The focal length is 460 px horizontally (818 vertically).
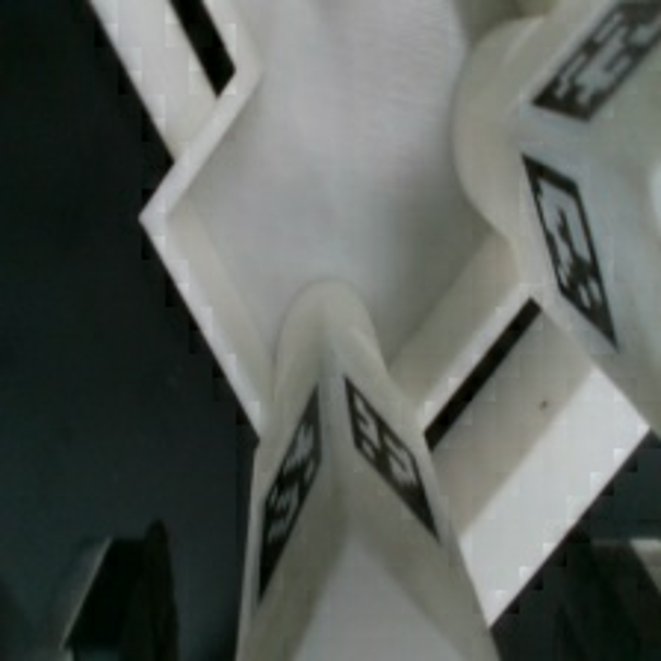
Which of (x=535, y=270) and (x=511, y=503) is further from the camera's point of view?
(x=511, y=503)

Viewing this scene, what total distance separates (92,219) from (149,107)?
3.3 cm

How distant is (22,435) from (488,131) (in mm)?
149

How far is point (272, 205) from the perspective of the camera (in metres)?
0.14

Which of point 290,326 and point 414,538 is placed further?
point 290,326

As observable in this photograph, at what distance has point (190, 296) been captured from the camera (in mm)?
119

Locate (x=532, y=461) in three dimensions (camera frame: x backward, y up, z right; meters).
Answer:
(-0.132, -0.022, 0.056)

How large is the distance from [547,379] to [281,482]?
0.287ft

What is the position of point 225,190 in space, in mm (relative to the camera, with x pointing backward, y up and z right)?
(-140, 23, -33)

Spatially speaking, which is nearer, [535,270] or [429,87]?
[535,270]

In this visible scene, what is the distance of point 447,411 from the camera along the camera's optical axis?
0.522 feet

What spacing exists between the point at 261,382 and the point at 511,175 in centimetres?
7.2

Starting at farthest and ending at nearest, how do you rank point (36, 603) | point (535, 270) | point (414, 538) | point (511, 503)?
point (36, 603) > point (511, 503) > point (535, 270) > point (414, 538)

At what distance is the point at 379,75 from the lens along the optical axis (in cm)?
13.8

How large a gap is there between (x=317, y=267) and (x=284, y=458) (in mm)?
53

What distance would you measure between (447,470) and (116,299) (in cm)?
10.9

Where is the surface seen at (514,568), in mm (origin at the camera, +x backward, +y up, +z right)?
(-137, -40, 53)

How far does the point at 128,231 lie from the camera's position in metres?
0.14

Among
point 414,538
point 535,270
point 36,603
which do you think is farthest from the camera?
point 36,603

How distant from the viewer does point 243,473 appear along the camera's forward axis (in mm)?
157

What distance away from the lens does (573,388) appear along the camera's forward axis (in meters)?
0.13

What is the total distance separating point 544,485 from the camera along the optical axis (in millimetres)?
133

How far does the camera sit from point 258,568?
90 millimetres
